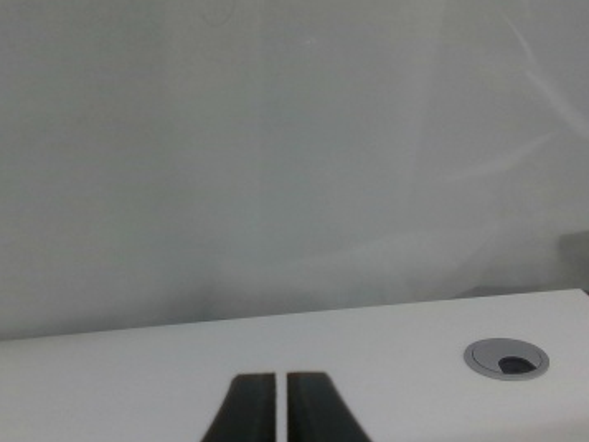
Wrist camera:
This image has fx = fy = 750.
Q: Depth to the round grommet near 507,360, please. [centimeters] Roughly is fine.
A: The round grommet near 507,360 appears at a camera distance of 55 centimeters.
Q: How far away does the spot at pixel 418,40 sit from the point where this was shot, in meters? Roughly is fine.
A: The range from the camera to the spot at pixel 418,40 is 0.60 meters.
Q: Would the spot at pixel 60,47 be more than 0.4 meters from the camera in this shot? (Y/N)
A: Y
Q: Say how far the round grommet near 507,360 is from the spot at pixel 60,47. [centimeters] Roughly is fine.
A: The distance separating the round grommet near 507,360 and the spot at pixel 60,47 is roughly 39 centimeters.
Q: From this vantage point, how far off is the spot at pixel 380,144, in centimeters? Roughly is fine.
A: Seen from the camera, the spot at pixel 380,144 lies at a depth of 62 centimeters.
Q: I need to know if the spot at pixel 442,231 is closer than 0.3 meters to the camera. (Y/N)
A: N
